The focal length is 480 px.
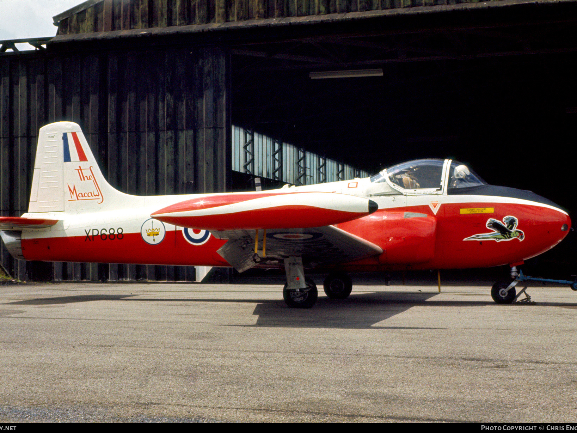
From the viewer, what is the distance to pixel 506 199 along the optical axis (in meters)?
8.23

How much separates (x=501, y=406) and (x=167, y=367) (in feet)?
8.34

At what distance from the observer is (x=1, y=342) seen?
203 inches

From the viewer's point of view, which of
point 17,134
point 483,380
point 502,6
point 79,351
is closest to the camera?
point 483,380

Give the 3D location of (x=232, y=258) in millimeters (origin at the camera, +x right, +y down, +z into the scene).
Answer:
(-1005, 753, 8664)

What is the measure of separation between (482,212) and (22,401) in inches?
289

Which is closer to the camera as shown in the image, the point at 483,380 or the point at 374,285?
the point at 483,380

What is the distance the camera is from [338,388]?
11.2 feet

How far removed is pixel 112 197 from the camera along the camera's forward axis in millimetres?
10127

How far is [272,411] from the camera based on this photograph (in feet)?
9.56

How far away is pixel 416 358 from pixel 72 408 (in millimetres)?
2818

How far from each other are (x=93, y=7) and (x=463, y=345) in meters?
16.3

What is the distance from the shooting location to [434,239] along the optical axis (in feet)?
27.2

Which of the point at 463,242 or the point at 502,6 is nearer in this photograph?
the point at 463,242

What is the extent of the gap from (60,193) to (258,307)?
5117 millimetres

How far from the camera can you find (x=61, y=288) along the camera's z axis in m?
13.2

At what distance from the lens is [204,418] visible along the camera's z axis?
2791 millimetres

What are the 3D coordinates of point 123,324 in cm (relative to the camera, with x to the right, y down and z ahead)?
(-223, 146, 649)

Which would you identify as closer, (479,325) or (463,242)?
(479,325)

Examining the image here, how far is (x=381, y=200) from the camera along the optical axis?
8.64 meters

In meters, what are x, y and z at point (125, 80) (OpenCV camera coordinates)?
(-5.46, -4.55, 16.05)

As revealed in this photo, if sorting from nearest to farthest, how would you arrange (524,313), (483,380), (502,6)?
1. (483,380)
2. (524,313)
3. (502,6)

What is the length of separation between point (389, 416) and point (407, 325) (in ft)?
11.6
